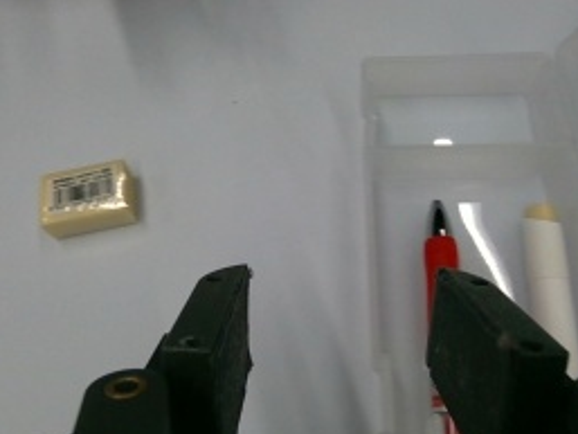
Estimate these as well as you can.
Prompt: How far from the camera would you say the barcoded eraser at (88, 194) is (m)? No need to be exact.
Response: 0.18

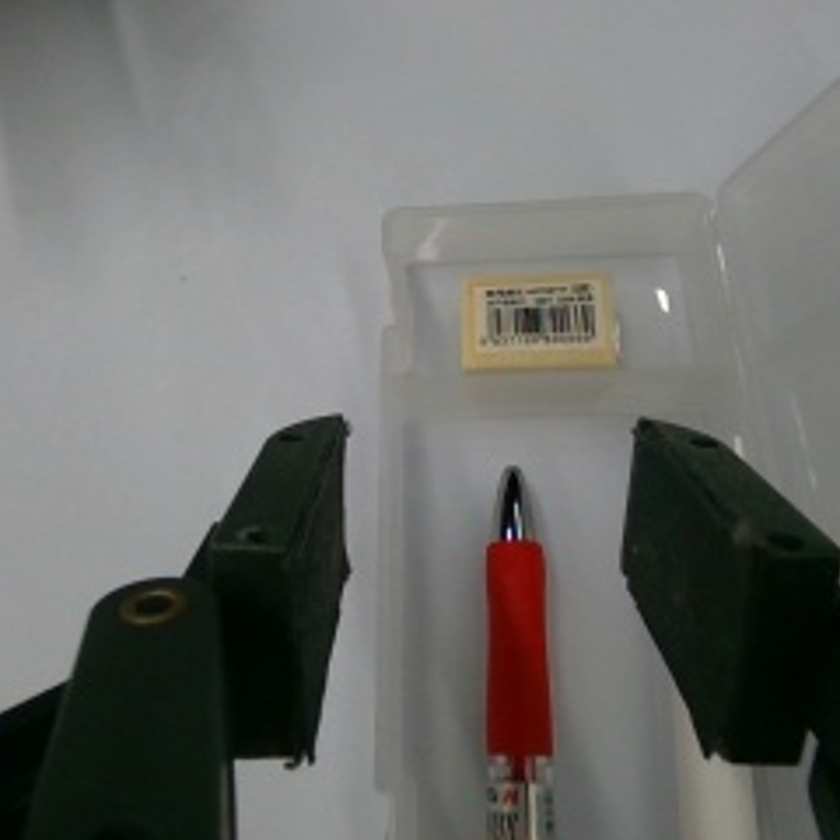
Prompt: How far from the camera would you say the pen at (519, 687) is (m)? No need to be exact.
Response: 0.14

